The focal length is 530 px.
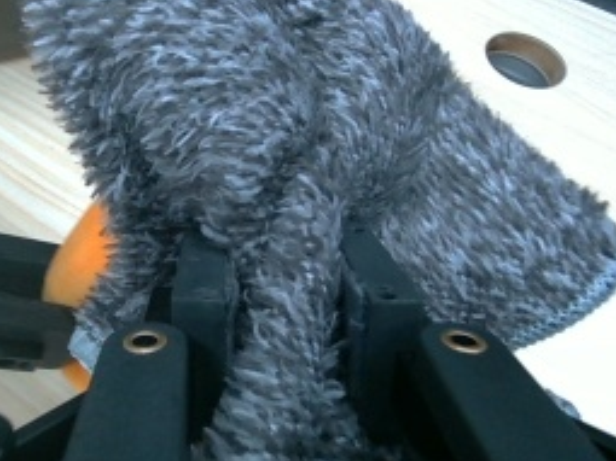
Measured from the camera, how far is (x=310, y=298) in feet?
0.28

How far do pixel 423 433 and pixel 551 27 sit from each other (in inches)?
14.50

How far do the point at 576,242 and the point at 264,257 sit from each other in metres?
0.07

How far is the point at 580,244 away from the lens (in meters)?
0.12

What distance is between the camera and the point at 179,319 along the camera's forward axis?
0.07 meters

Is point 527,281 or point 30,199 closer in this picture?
point 527,281

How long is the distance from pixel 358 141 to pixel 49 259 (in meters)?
0.10

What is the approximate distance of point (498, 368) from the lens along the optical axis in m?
0.07

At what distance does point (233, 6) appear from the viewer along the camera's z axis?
3.54 inches

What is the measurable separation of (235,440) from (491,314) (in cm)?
6.3

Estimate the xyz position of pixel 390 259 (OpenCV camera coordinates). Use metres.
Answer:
(0.013, 0.005, 0.090)

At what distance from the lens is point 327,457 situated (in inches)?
3.11

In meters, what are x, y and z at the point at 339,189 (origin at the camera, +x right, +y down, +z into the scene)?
(0.005, -0.007, 0.094)

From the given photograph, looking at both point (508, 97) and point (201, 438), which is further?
point (508, 97)

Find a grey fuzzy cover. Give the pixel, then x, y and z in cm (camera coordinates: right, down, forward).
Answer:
(298, 138), at (-0.2, -1.5, 8.9)

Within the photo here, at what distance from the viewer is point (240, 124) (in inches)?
3.40

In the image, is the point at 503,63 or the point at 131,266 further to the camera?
the point at 503,63

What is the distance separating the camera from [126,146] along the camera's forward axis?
3.39 inches
